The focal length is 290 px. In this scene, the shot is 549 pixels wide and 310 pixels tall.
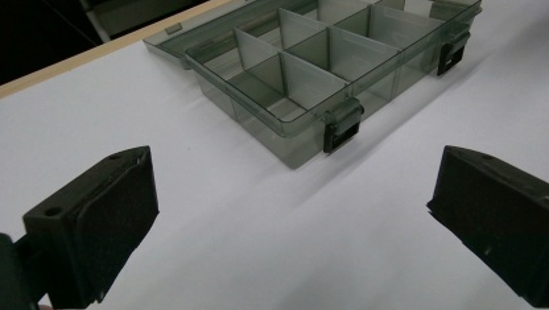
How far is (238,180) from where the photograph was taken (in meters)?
0.184

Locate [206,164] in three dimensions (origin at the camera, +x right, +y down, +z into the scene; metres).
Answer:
(-0.047, 0.006, 0.198)

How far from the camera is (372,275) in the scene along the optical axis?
0.134 metres

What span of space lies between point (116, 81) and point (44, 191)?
14.0 cm

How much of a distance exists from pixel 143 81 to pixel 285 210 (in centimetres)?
21.5

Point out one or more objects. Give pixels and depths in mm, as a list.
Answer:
- box (285, 139): 160 mm

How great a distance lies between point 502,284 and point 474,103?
0.419 feet

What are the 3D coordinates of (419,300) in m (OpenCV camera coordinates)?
(0.063, 0.064, 0.124)

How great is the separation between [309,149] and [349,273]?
0.244ft

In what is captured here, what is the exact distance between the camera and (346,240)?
0.147 metres

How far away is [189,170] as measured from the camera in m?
0.196

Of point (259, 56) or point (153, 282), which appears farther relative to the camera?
point (259, 56)

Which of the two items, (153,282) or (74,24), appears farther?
(74,24)

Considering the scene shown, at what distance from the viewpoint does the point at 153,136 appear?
0.227 m

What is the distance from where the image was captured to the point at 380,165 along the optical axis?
17.6cm

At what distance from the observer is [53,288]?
6.2 cm

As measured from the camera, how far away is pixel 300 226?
6.15 inches

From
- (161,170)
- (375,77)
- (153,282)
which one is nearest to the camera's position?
(153,282)
